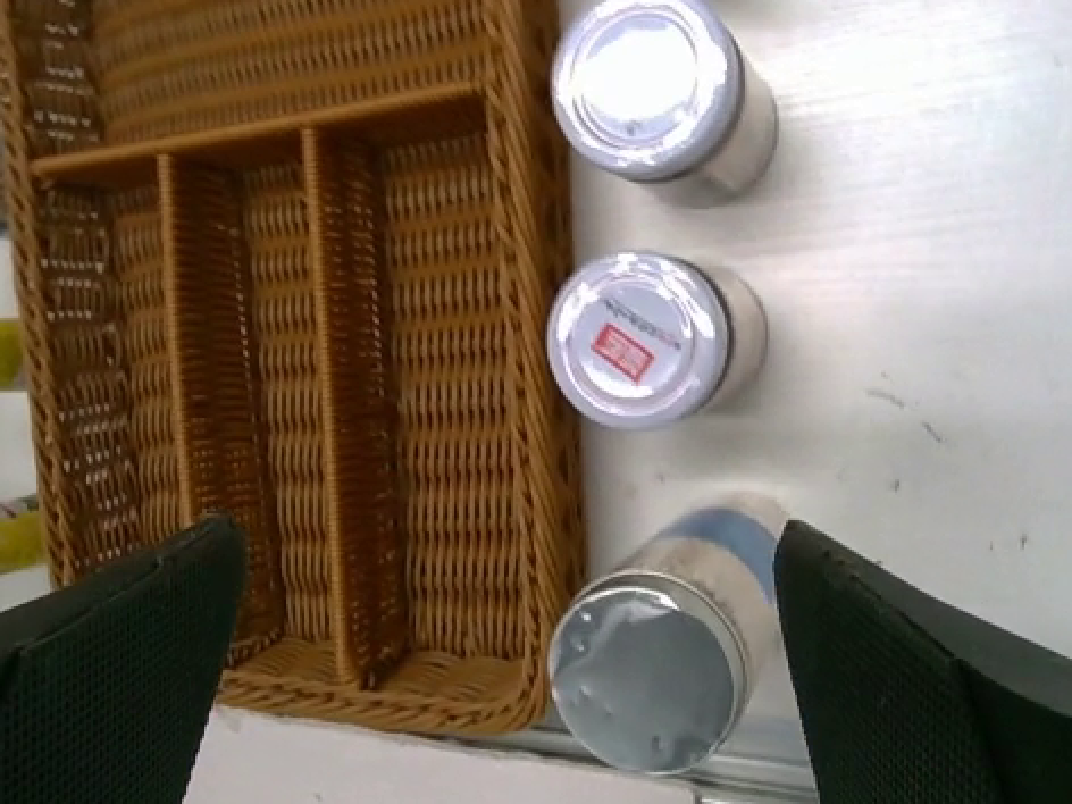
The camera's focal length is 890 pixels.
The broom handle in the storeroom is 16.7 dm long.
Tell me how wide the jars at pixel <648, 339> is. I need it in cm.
A gripper closing on the jars at pixel <648, 339> needs an opening of about 5.7 centimeters.

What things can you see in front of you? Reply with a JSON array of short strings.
["brown woven basket with dividers", "two containers with pale round lids", "container with a shiny silver top and a blue band", "white surface", "yellow-green objects at the left edge", "dark gripper fingers"]

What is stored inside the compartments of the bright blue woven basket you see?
The basket is brown, and its visible compartments look empty.

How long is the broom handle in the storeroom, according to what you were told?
The broom handle in the storeroom is 16.7 dm long.

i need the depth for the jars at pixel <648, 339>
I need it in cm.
In camera coordinates, the jars at pixel <648, 339> has a depth of 29.6 centimeters.

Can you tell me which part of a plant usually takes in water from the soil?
The roots

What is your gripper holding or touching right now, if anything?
It doesn't appear to hold anything.

